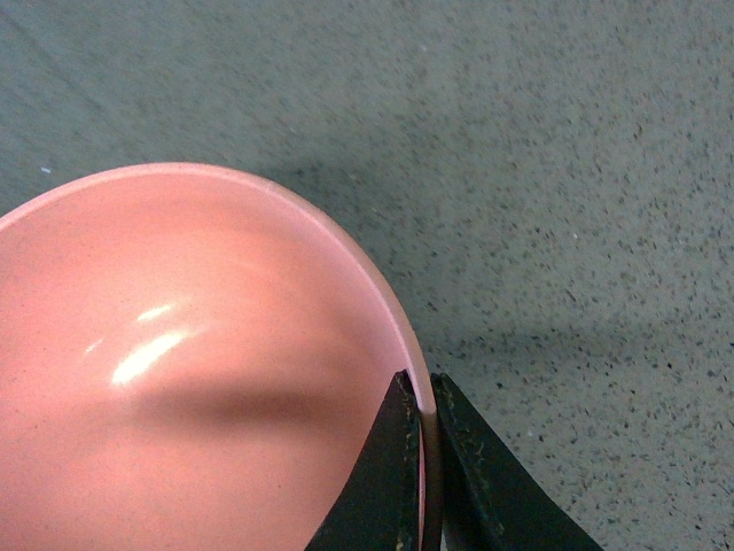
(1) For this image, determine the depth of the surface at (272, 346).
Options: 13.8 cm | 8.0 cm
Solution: 13.8 cm
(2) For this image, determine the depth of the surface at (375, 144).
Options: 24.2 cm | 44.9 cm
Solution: 24.2 cm
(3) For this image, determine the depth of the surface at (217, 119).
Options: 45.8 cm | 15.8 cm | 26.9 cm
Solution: 26.9 cm
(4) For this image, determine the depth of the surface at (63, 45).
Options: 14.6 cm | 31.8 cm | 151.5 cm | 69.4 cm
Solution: 31.8 cm
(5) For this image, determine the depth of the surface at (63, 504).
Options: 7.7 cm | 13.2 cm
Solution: 13.2 cm
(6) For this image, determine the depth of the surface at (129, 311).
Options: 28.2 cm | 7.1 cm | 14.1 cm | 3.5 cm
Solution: 14.1 cm
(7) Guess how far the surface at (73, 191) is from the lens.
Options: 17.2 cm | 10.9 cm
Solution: 10.9 cm
